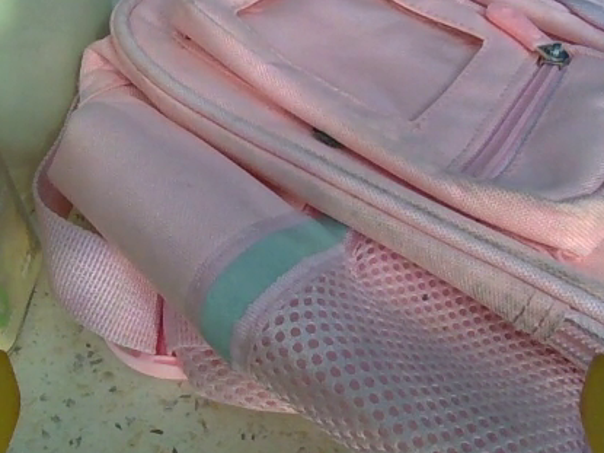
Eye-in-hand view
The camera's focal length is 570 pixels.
Which direction, right or left, takes the gripper farther from the pink backpack at (432, 121)?
[a] left
[b] right
a
moving the gripper 20 centimetres forward: do the fingertips end up past the pink backpack at (432, 121)?
[a] Yes
[b] No
a
